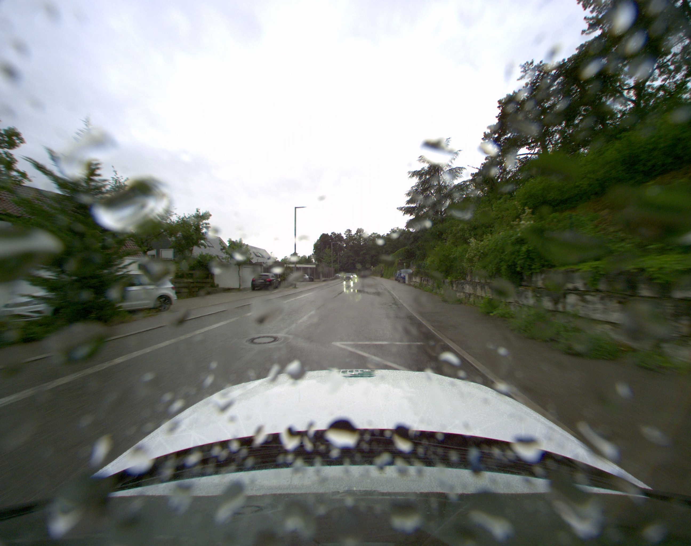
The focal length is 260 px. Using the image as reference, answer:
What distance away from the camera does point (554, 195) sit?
1119 cm

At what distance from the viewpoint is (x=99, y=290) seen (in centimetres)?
705

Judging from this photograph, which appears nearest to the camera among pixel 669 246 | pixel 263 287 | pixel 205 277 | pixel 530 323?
pixel 669 246

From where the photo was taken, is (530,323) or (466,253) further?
(466,253)

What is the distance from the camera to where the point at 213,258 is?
23.4 meters

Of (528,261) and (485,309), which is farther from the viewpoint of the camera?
(485,309)

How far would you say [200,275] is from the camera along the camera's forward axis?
77.0 feet

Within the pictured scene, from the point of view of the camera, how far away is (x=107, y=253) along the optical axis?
718 centimetres

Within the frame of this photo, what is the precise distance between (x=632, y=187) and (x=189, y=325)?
578 inches

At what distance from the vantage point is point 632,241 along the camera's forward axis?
5244mm

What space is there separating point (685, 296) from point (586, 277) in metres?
1.47

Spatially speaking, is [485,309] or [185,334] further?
[485,309]

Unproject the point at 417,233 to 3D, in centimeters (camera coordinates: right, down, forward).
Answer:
(842, -475, 3247)

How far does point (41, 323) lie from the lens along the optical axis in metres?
6.00

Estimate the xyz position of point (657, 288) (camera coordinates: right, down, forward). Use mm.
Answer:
(4744, 257, 3997)

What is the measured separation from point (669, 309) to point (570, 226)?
329 cm

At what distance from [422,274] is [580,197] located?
582 inches

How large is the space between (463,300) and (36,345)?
1288cm

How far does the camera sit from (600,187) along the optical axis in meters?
9.20

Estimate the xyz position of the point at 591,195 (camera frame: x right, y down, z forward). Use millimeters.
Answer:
(9348, -2901, 10029)

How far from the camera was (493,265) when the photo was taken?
8479mm

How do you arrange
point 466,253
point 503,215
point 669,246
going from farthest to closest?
point 503,215
point 466,253
point 669,246

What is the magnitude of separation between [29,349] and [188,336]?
281 centimetres
